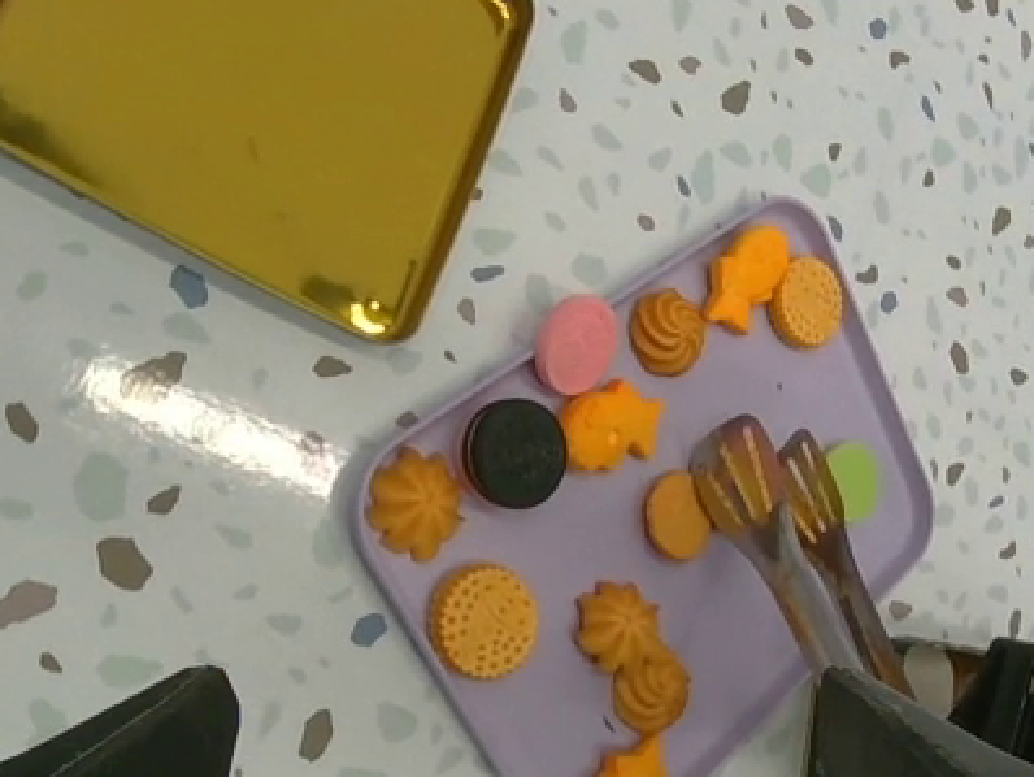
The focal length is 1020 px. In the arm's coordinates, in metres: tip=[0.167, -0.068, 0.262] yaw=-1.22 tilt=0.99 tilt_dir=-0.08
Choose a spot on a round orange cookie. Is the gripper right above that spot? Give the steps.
Round orange cookie: pixel (679, 515)
Where the gripper would land: (165, 604)
Error right in the picture: about 0.228 m
Error up in the picture: about 0.037 m
Picture right, in the arm's axes = (cos(yaw), sin(yaw)) = (cos(-1.22), sin(-1.22)) = (0.344, -0.939)
Picture up, in the arm's axes = (-sin(yaw), cos(yaw)) = (0.939, 0.344)
Move = error right * picture right + error up * picture up = 0.228 * (0.344, -0.939) + 0.037 * (0.939, 0.344) = (0.113, -0.201) m
Target = tip + move = (0.167, -0.068) + (0.113, -0.201) = (0.280, -0.269) m
Length of the move = sqrt(0.113^2 + (-0.201)^2) = 0.231 m
Lined up (within 0.02 m)? 0.231 >= 0.02, so no
